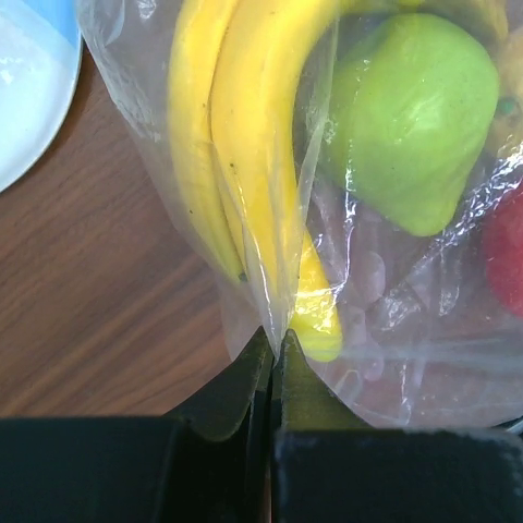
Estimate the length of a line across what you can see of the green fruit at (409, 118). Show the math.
True size ~ 6.5 cm
Opposite edges: (335, 86), (481, 149)
Size in the image = sqrt((481 - 335)**2 + (149 - 86)**2) = 159 px
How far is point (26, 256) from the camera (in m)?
0.22
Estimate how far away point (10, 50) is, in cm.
17.7
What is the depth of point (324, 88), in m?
0.17
